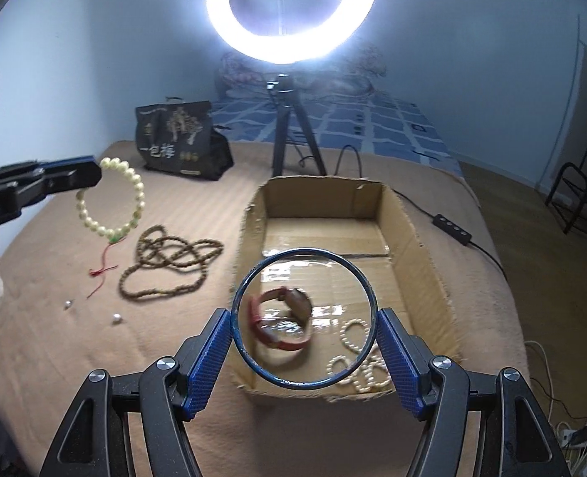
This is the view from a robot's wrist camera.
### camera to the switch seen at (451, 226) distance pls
It's about 0.34 m away.

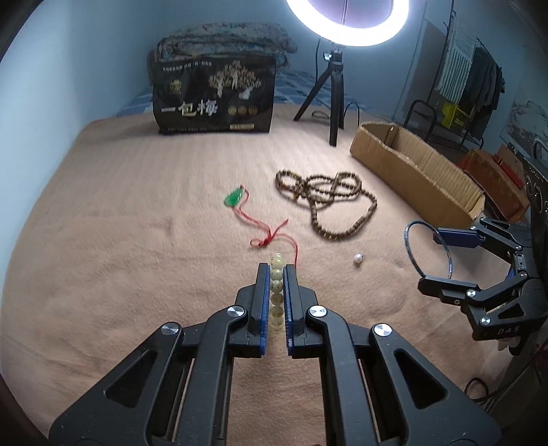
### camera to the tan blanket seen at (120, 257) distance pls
It's about 0.17 m away.

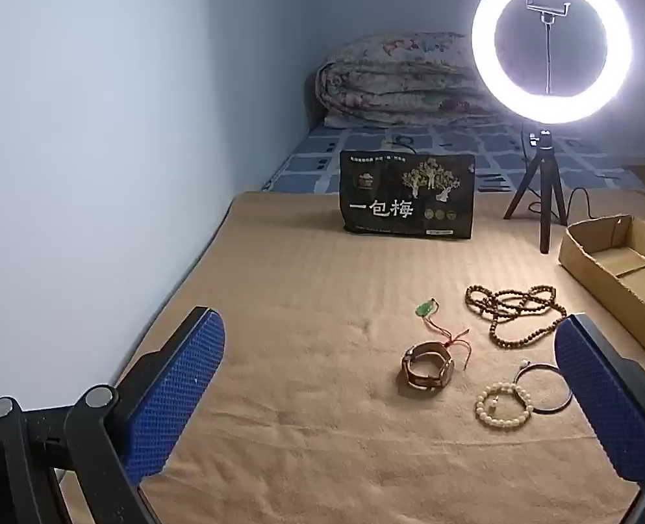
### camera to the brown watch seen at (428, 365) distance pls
It's about 0.45 m away.

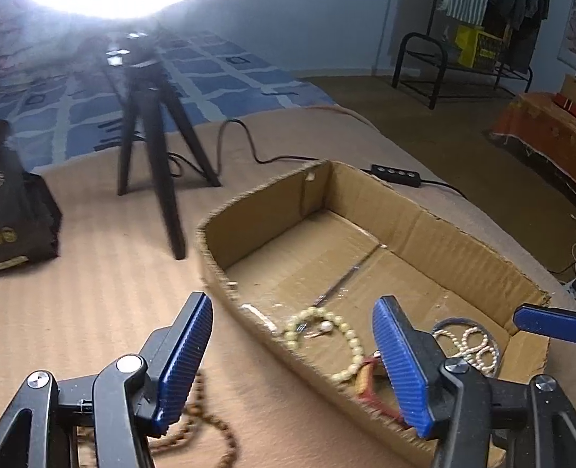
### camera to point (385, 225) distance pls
It's about 0.31 m away.

